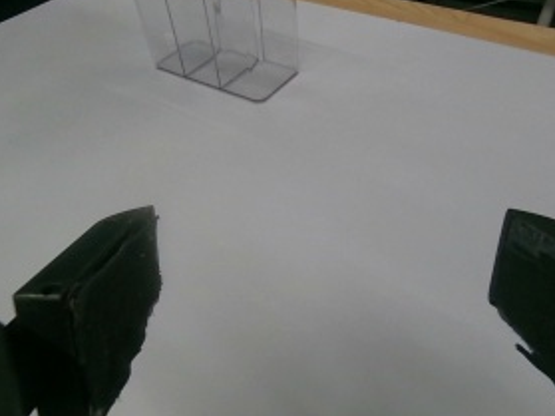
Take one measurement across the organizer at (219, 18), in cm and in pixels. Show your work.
Physical span: about 13.0 cm
Opposite edges: (148, 37), (297, 37)
Span in the image = 297 - 148 = 149 px
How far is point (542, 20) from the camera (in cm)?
140.8
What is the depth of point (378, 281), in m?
0.233
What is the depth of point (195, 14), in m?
0.322
